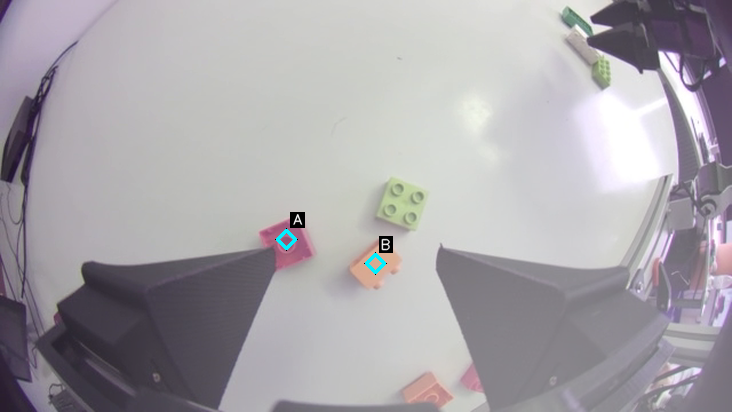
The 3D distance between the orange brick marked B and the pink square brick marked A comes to 2.6 inches.
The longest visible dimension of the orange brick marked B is 1.3 inches.
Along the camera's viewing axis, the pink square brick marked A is 7.1 inches out.
